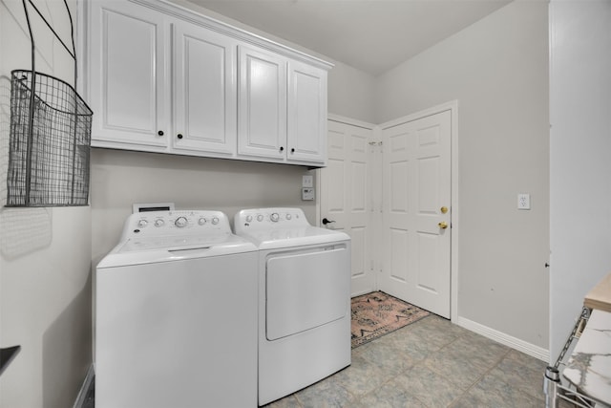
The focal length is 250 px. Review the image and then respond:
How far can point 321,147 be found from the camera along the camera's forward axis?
7.33ft

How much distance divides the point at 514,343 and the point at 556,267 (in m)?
0.99

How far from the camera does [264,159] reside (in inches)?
77.3

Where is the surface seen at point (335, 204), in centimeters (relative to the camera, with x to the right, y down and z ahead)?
(33, 0, 281)

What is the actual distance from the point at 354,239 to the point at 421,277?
80cm

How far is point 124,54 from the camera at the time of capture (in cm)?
146

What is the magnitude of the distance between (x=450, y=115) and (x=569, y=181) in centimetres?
129

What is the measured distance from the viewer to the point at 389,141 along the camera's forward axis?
3.00m

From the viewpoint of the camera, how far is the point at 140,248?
125cm

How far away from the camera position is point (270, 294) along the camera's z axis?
1.45 metres

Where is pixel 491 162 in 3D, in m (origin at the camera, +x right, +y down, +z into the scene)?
(1.58, -0.35, 2.16)

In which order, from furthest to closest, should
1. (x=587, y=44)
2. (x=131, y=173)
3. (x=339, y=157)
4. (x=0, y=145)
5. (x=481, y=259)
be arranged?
(x=339, y=157) > (x=481, y=259) > (x=131, y=173) > (x=587, y=44) > (x=0, y=145)

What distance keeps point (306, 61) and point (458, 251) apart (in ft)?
7.22

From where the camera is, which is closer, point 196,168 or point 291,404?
point 291,404

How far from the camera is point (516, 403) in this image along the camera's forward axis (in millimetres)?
1455

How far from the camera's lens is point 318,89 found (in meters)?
2.21

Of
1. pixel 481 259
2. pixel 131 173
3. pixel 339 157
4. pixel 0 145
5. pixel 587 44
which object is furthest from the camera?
pixel 339 157

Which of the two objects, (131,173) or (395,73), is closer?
(131,173)

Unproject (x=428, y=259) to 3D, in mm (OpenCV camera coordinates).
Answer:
(1270, 573, 2625)

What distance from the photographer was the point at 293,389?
1541mm

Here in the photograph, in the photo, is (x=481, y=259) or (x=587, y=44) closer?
(x=587, y=44)

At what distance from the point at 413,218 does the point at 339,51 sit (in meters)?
1.98

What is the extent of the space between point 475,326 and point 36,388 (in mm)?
2854
